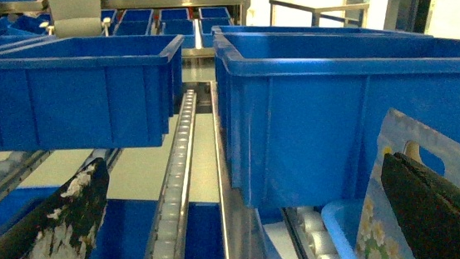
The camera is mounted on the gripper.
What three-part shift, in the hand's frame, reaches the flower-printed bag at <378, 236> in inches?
Right 5.1 inches, down 7.2 inches and forward 4.2 inches
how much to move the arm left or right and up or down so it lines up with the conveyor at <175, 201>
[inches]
Left 2.7 inches and down 11.3 inches
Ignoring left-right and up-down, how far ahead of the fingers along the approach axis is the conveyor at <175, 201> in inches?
9.4 inches
